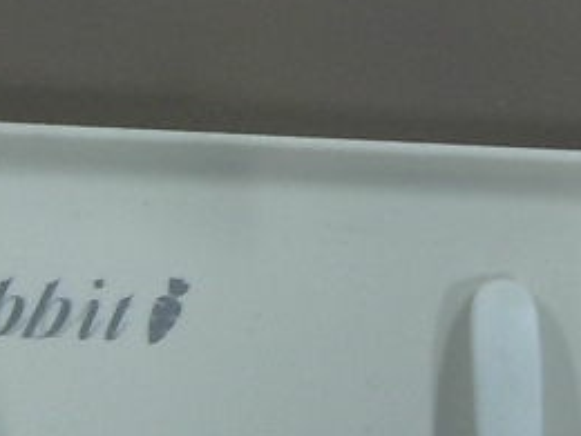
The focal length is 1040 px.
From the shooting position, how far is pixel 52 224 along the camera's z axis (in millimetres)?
274

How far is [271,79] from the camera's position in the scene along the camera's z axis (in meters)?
0.273

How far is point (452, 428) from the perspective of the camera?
274 mm

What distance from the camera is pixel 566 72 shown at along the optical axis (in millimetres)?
273

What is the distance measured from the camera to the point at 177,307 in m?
0.275

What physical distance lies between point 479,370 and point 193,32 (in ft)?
0.379

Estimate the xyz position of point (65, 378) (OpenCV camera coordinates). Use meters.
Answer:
(-0.056, 0.040, 0.276)

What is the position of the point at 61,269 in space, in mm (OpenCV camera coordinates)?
(-58, 13, 275)

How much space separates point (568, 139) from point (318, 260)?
2.93 inches

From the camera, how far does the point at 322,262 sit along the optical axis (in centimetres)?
27.4

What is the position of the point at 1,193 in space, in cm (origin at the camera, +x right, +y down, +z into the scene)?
(-7.3, -0.7, 27.4)

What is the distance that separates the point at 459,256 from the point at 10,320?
11.5 cm

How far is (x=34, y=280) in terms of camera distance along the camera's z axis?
0.902ft

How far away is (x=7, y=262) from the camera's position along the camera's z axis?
275mm

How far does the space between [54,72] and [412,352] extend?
11.7 cm

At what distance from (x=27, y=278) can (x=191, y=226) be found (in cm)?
4.2

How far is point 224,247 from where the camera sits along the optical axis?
0.900 feet

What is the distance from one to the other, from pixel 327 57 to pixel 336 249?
1.99 inches
